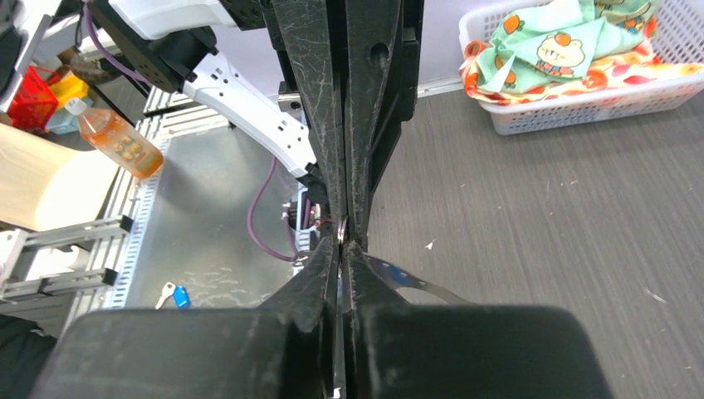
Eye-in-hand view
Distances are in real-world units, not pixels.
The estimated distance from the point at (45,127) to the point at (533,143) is 307 cm.
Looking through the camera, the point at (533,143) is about 61 cm away.
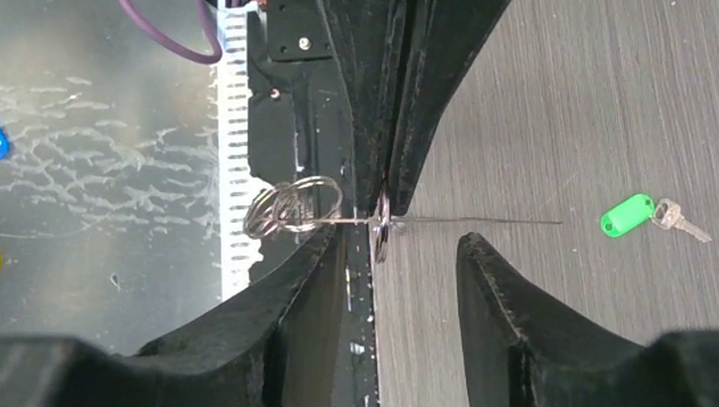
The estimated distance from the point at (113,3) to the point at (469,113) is 35 cm.
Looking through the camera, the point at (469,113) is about 49 cm away.
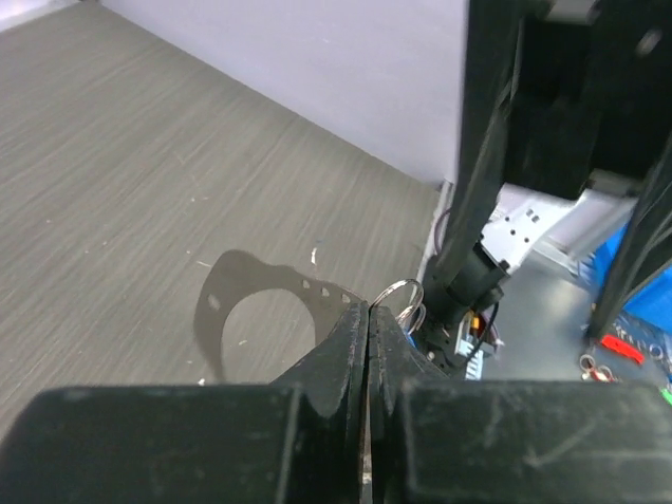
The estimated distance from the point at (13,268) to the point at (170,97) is 37 cm.
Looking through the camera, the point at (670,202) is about 15 cm away.
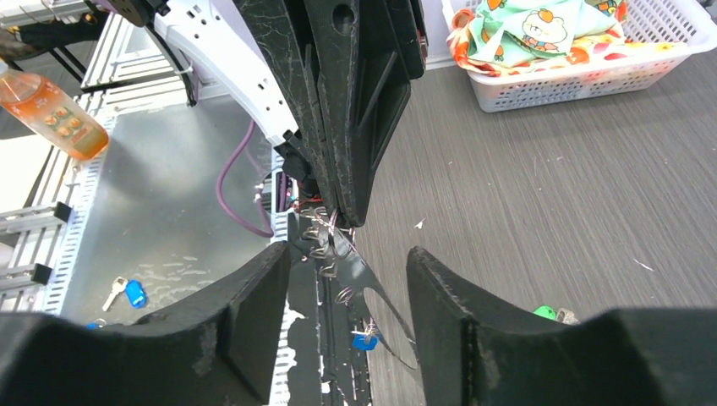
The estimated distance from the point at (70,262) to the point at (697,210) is 95 cm.
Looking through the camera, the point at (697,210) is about 50 cm away.
